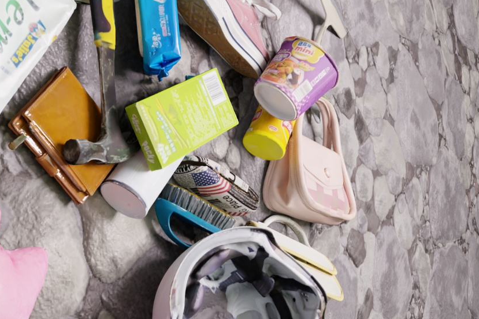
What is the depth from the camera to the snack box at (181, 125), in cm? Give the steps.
Edge pixels: (138, 141), (230, 100)
Real span parallel to the image plane ≈ 12.8 cm
Span in pixels = sqrt((230 - 138)^2 + (141 - 100)^2) = 101 px
Focal length ≈ 530 px
Depth = focal length * real span / span in pixels = 530 * 12.8 / 101 = 67.2 cm
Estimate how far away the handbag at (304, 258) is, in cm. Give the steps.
Edge pixels: (253, 220), (342, 300)
Real span parallel to the image plane ≈ 19.4 cm
Span in pixels = sqrt((342 - 253)^2 + (300 - 220)^2) = 120 px
Depth = focal length * real span / span in pixels = 530 * 19.4 / 120 = 85.7 cm
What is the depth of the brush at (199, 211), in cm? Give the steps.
Edge pixels: (165, 185), (232, 226)
Real span parallel to the image plane ≈ 11.0 cm
Span in pixels = sqrt((232 - 165)^2 + (226 - 185)^2) = 79 px
Depth = focal length * real span / span in pixels = 530 * 11.0 / 79 = 73.8 cm
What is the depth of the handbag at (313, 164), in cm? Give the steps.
Edge pixels: (321, 97), (320, 223)
Real span parallel to the image plane ≈ 23.0 cm
Span in pixels = sqrt((321 - 320)^2 + (223 - 97)^2) = 126 px
Depth = focal length * real span / span in pixels = 530 * 23.0 / 126 = 96.7 cm
